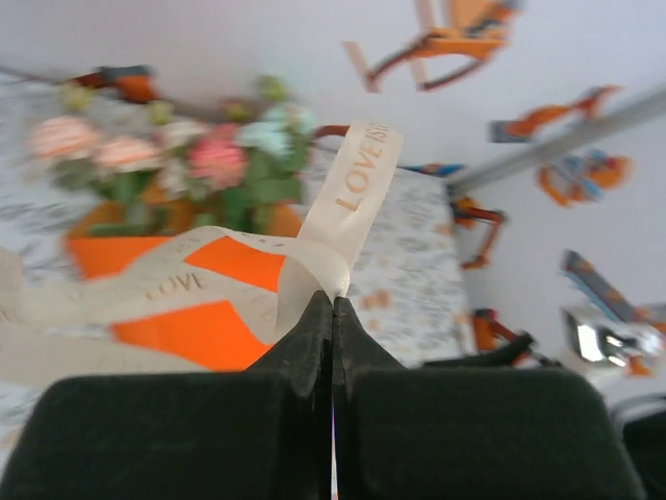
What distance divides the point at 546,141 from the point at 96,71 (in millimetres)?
801

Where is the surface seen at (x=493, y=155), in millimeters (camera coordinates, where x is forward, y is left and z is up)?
(877, -356, 205)

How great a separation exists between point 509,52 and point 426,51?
0.12 meters

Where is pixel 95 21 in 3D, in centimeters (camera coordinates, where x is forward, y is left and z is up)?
(42.6, 24.7, 24.2)

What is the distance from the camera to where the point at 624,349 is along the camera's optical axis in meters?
0.34

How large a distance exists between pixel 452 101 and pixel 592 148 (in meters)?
0.34

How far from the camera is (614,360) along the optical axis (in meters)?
0.34

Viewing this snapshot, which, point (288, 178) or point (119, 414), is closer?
point (119, 414)

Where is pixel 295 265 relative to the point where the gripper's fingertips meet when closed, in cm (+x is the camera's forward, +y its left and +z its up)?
(0.0, 1.4, 1.4)

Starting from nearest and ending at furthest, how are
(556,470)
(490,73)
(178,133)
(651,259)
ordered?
(556,470)
(178,133)
(490,73)
(651,259)

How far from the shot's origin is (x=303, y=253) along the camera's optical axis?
151mm

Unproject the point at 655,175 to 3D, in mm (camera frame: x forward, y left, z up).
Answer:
(704, -569, 131)

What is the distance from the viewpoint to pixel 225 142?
0.51 m

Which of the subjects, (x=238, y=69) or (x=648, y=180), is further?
(x=648, y=180)

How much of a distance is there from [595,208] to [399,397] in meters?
0.90

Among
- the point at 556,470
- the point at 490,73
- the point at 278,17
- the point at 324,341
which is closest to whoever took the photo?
the point at 556,470

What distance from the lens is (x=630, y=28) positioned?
537 millimetres

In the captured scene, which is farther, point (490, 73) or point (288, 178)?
point (490, 73)

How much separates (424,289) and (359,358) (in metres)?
0.76

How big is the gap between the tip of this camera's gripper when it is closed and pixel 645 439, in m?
0.34

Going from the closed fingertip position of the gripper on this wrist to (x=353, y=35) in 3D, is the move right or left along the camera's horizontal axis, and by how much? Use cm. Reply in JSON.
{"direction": "right", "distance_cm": 2.8}

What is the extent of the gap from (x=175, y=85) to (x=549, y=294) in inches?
30.83

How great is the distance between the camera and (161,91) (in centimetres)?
54.4

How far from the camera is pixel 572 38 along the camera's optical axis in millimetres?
543

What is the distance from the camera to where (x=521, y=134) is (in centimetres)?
79.8

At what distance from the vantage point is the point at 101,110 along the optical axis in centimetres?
51.2

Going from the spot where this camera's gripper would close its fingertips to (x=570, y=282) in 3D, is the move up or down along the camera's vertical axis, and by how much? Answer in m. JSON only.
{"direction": "down", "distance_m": 0.045}
